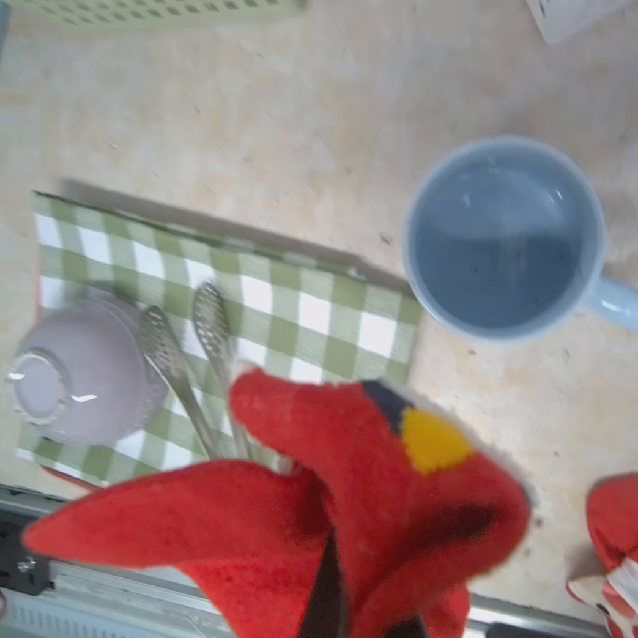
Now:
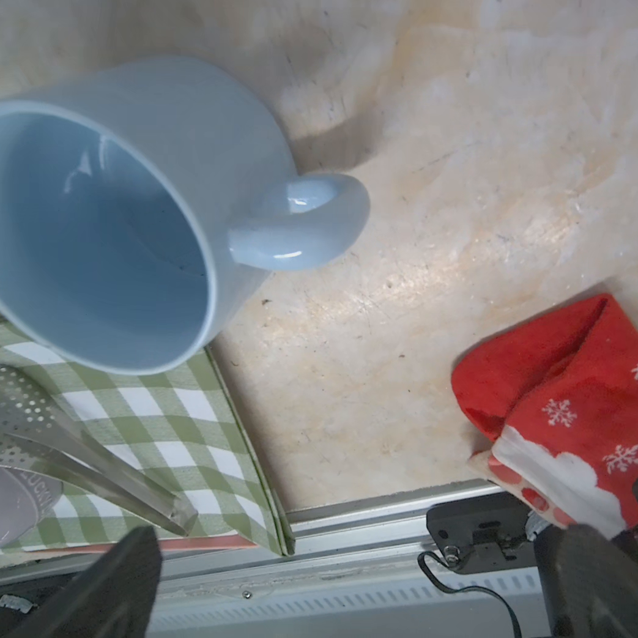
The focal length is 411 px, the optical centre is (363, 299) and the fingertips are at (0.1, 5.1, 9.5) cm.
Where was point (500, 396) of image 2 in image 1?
[633, 528]
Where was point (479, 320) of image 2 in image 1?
[636, 454]
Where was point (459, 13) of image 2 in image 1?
out of view
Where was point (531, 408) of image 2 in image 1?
out of view
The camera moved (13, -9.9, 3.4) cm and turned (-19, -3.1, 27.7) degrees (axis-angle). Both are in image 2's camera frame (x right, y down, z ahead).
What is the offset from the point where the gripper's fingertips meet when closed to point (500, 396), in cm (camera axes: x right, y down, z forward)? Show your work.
Match in image 1: (633, 528)
Lens distortion: small
With the camera's turn undone = (633, 528) rotated by (19, 3.1, -27.7) degrees = (688, 237)
Disparity in x = 688 - 500 = 188 px
Pixels from centre = 688 - 363 = 325 px
Depth = (focal length · move right - pixels from centre · move ahead) / disparity = (411 · 13 - 325 · 3.4) / 188 = (5343 - 1105) / 188 = 4238 / 188 = 22.5 cm
Right of the camera ≈ 7.5 cm
Down from the camera ≈ 5.0 cm
From the fingertips = (right, down, depth) - fingertips = (7.5, 5.0, 22.5) - (0.1, 5.1, 9.5) = (7.4, -0.1, 13.0) cm
Would the fingertips close on that exact spot? no
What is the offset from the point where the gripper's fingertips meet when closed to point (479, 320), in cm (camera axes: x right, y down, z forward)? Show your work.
Match in image 1: (636, 454)
Lens distortion: small
With the camera's turn undone = (636, 454) rotated by (19, 3.1, -27.7) degrees = (674, 169)
Disparity in x = 674 - 479 = 195 px
Pixels from centre = 674 - 363 = 311 px
Depth = (focal length · move right - pixels from centre · move ahead) / disparity = (411 · 13 - 311 · 3.4) / 195 = (5343 - 1057.4) / 195 = 4285.6 / 195 = 22.0 cm
Right of the camera = (x - centre x) · depth / focal length = (479 - 363) · 22.0 / 411 = 6.2 cm
Down from the camera = (y - centre y) · depth / focal length = (320 - 299) · 22.0 / 411 = 1.1 cm
From the fingertips = (right, down, depth) - fingertips = (6.2, 1.1, 22.0) - (0.1, 5.1, 9.5) = (6.1, -4.0, 12.5) cm
Would the fingertips close on that exact spot? no
